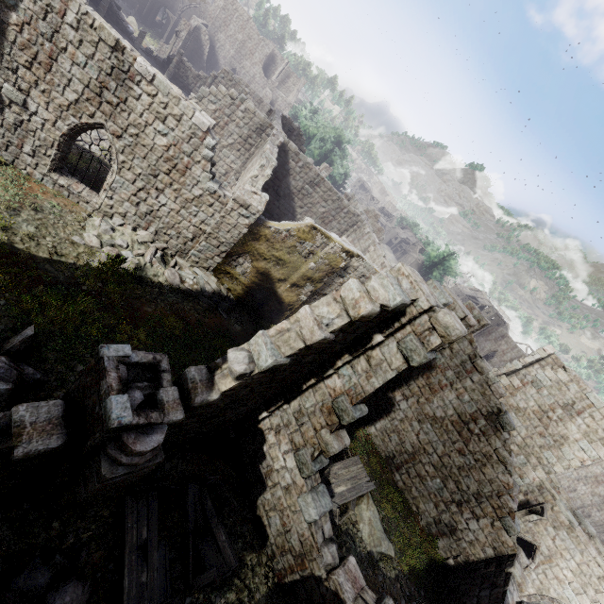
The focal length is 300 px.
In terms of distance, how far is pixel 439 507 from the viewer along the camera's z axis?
14539 millimetres

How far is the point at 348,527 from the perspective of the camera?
1170cm

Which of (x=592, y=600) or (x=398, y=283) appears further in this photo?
(x=592, y=600)

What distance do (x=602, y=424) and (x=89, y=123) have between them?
26.3m

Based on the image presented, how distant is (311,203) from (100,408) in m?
21.2

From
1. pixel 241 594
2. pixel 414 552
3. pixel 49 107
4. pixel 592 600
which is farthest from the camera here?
pixel 592 600

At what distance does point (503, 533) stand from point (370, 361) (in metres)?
12.2

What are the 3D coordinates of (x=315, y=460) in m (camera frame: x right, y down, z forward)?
(0.39, 4.47, 8.55)

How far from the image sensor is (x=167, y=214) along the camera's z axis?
529 inches

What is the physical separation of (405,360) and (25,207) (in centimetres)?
1408

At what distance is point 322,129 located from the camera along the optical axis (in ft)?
188

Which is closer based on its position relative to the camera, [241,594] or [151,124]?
[241,594]

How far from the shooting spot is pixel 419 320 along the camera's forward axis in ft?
23.6

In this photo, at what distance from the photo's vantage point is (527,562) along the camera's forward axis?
12633 millimetres

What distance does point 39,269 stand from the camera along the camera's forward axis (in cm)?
986

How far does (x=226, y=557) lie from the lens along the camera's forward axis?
25.4ft

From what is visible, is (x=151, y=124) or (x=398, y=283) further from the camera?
(x=151, y=124)

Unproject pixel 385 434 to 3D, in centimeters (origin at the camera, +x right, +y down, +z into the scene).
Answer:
(454, 721, 1642)

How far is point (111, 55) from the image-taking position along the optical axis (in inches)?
394

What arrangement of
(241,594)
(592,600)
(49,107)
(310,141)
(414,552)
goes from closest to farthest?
(241,594) < (49,107) < (414,552) < (592,600) < (310,141)

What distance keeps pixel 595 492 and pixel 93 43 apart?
54.1 metres

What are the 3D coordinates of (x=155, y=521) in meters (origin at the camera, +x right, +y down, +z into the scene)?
(-3.54, 5.30, 7.29)

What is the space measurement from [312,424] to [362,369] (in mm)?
2211
